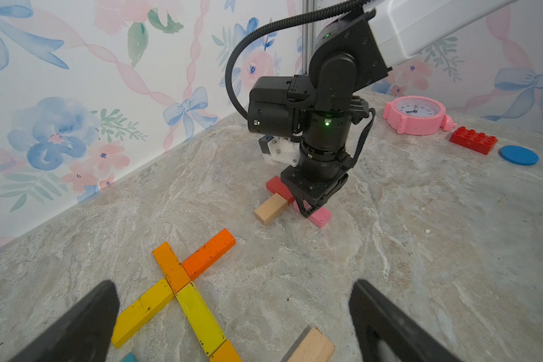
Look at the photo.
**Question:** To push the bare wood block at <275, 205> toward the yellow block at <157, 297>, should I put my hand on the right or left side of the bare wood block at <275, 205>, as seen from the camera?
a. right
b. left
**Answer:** a

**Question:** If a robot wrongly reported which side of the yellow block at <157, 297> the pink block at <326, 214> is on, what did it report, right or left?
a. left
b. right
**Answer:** a

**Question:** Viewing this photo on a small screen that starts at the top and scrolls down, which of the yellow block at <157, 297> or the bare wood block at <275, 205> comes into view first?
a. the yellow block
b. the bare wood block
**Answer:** b

